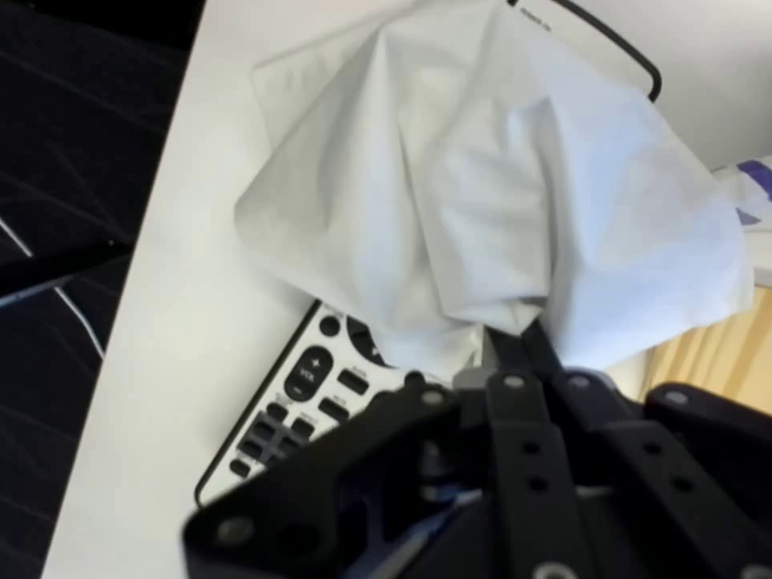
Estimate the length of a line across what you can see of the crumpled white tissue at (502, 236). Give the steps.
True size ≈ 9.7 cm
Edges: (400, 368), (623, 82)
Apparent size = √((623 - 400)² + (368 - 82)²) = 363 px
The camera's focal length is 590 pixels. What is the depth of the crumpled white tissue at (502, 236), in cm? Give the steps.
Depth = focal length · true size / apparent size = 590 · 9.7 / 363 = 15.8 cm
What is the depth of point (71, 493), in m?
0.236
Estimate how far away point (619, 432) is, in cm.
10.2
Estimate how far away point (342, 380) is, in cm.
19.3
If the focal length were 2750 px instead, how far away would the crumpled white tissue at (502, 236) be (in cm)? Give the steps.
Depth = focal length · true size / apparent size = 2750 · 9.7 / 363 = 73.5 cm
